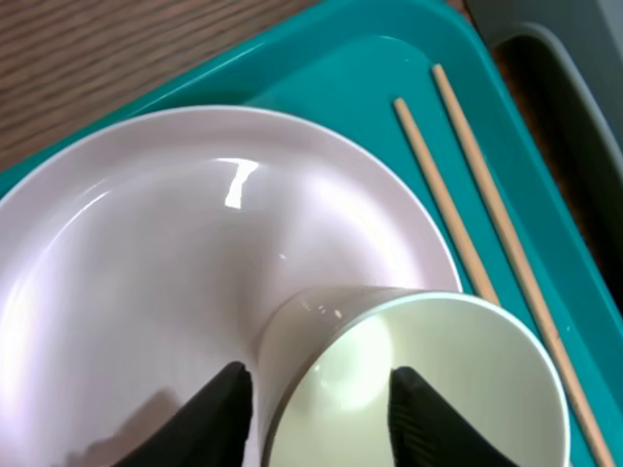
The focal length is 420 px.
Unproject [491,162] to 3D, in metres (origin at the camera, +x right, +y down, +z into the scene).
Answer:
(0.083, -0.032, 0.191)

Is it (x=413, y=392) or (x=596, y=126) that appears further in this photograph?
(x=596, y=126)

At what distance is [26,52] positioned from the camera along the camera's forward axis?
0.503 feet

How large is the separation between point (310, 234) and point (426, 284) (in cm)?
5.2

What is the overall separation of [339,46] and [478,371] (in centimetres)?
13.4

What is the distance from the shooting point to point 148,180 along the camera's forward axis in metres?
0.15

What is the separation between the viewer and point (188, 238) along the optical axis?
16.1 cm

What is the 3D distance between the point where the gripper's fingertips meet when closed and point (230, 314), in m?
0.08

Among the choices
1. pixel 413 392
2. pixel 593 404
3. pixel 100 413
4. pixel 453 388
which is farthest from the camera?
pixel 593 404

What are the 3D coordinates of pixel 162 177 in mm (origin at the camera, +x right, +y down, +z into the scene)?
(-53, -20, 153)

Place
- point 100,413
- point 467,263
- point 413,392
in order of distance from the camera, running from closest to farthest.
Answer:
point 413,392 → point 100,413 → point 467,263

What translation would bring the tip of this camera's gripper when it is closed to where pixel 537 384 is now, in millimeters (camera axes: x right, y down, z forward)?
(60, 7, 18)

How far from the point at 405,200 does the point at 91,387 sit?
0.14 metres

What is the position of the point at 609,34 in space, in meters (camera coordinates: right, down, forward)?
(0.107, -0.071, 0.147)

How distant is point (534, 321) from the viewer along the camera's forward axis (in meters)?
0.20

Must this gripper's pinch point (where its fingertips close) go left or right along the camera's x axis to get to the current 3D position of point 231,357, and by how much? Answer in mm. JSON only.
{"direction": "left", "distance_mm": 33}

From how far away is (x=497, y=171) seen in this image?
0.19m

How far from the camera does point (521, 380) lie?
0.381ft

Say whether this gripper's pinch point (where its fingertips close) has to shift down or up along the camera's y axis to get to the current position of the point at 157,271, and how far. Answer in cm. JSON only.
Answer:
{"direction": "up", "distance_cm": 2.0}

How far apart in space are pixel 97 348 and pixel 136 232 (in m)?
0.04

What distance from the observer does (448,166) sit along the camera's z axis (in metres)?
0.19

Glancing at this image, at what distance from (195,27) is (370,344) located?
144mm

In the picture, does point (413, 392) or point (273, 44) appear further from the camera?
point (273, 44)

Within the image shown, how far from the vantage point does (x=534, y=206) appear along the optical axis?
0.19 m

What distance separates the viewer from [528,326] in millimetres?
198

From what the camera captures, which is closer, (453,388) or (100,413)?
(453,388)

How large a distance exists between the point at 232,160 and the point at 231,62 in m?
0.04
